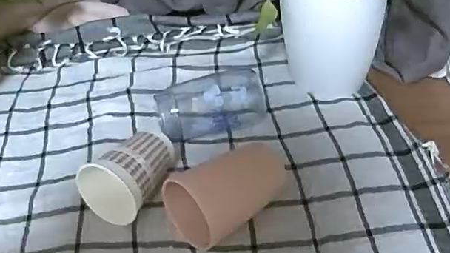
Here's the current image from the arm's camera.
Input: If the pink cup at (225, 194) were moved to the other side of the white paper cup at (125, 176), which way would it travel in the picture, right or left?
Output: left
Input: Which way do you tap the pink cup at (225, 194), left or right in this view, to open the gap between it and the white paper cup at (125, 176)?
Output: right
